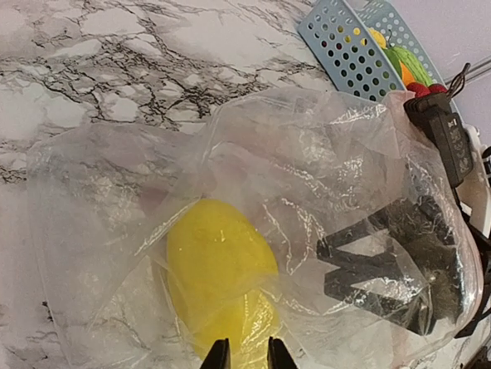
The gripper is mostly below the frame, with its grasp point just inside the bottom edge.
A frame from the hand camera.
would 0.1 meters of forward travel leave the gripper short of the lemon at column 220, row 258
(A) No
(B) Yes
(A) No

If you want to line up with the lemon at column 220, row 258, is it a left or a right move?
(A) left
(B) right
(A) left

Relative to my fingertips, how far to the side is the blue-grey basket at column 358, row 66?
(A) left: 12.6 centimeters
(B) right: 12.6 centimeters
(B) right: 12.6 centimeters

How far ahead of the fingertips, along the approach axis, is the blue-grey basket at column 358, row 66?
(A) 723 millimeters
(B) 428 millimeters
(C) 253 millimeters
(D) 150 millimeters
(C) 253 millimeters

